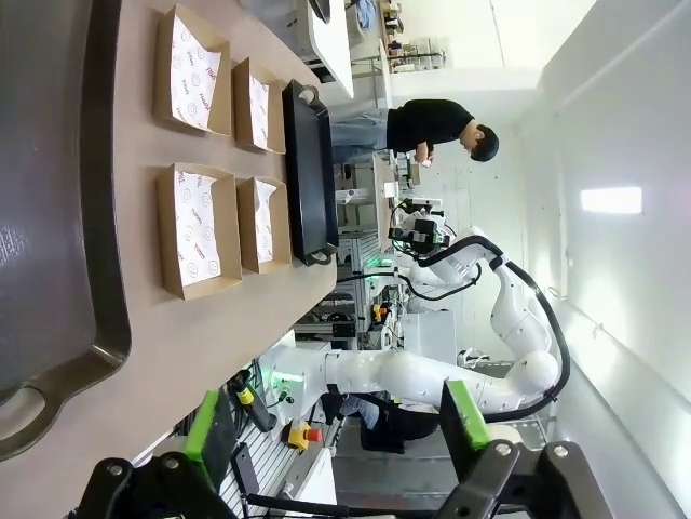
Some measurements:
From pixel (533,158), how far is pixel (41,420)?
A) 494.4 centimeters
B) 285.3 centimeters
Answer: A
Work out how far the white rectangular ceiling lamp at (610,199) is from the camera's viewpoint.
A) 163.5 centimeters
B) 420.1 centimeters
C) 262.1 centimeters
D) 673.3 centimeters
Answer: C
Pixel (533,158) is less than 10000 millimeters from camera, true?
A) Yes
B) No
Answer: A
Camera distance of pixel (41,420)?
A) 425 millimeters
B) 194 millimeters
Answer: B
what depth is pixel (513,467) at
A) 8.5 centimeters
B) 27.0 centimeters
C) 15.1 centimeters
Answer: A
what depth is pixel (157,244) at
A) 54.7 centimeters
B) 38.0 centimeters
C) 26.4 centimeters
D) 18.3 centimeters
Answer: B
